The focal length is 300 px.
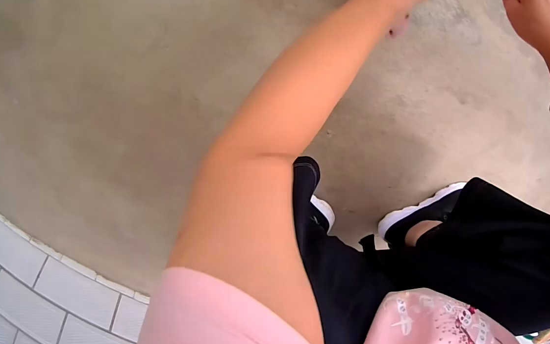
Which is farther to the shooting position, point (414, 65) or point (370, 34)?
point (414, 65)

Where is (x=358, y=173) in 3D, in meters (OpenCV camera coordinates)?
(0.156, 0.003, 0.556)

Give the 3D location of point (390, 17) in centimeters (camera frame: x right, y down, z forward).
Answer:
(10.4, -14.6, 24.4)

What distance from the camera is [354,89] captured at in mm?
464

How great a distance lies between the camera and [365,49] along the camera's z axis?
245 millimetres

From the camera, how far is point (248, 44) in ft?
1.436

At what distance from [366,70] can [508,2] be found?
9.76 inches

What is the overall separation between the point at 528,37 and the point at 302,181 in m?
0.314

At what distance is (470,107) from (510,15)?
28.4 centimetres

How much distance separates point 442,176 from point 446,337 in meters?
0.485

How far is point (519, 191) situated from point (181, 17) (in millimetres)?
876

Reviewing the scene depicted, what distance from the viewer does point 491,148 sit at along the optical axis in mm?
524

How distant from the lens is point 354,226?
64.4 cm

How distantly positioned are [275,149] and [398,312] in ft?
0.518

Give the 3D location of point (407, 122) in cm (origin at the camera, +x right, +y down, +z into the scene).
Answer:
(23.5, -8.7, 49.9)

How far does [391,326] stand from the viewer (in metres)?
0.187

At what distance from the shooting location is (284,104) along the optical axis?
0.224 meters

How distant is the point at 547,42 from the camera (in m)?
0.185

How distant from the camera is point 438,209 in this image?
535 millimetres

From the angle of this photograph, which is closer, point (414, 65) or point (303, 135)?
point (303, 135)
